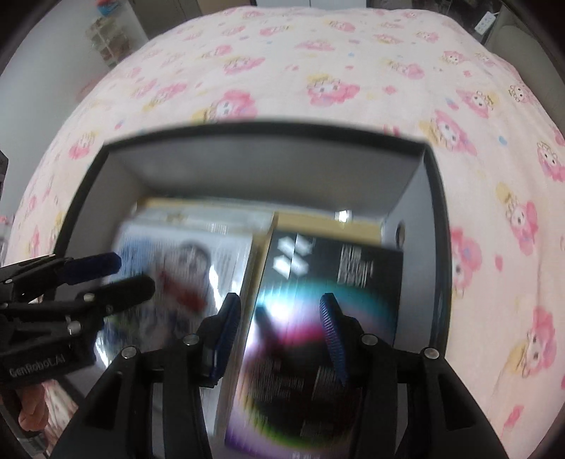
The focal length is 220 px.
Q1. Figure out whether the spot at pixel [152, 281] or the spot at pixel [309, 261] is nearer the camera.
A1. spot at pixel [152, 281]

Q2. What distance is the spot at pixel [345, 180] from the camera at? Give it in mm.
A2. 163

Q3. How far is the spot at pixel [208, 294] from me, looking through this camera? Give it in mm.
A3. 158

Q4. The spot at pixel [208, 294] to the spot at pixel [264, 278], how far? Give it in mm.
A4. 46

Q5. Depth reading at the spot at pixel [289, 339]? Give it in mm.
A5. 138

